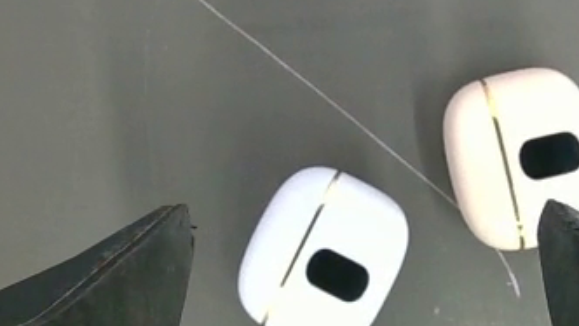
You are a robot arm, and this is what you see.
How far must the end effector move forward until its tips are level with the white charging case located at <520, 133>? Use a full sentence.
Moving straight along its axis, the tool tip reaches the level of the white charging case located at <520, 133> after 0.047 m.

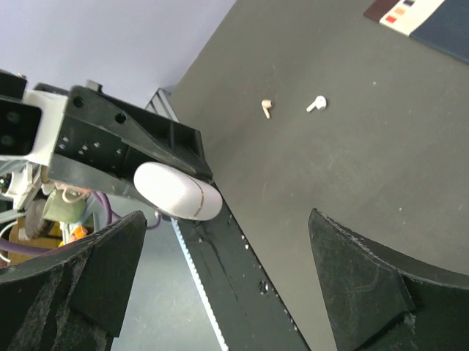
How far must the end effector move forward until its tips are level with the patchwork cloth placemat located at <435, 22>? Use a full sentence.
Moving straight along its axis, the tool tip reaches the level of the patchwork cloth placemat located at <435, 22> after 0.282 m.

